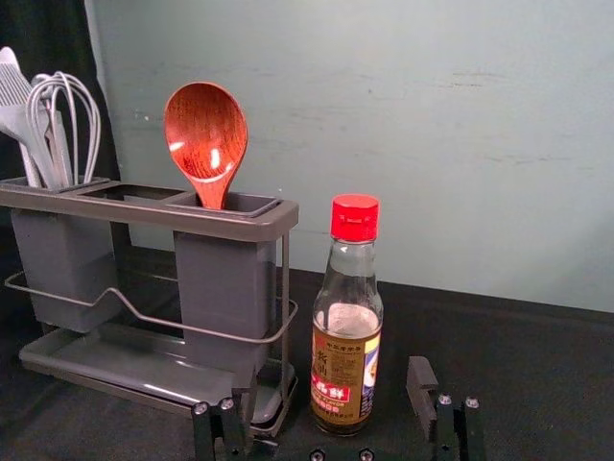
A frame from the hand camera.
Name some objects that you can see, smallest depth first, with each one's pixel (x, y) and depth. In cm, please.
1. glass sauce bottle: [348, 306]; 23.7 cm
2. gray utensil holder: [226, 285]; 24.3 cm
3. red wooden spoon: [205, 127]; 27.2 cm
4. gray utensil holder: [61, 254]; 28.4 cm

